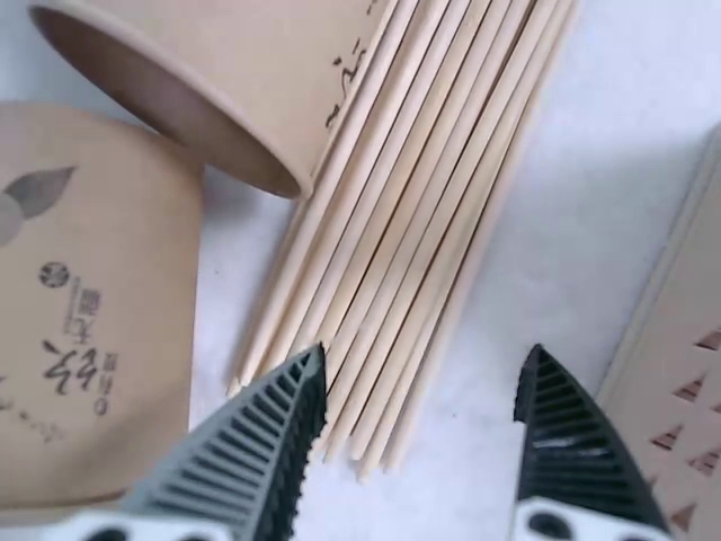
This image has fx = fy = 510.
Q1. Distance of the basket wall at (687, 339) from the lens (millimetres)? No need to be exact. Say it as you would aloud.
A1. one hundred forty-two millimetres

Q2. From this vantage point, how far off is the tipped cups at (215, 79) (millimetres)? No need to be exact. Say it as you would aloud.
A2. ninety millimetres

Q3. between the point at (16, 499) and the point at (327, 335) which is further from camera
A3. the point at (327, 335)

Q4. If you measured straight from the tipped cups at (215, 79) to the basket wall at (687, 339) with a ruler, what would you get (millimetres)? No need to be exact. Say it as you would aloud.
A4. one hundred thirty-nine millimetres

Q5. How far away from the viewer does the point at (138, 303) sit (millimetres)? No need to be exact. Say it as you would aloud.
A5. one hundred five millimetres

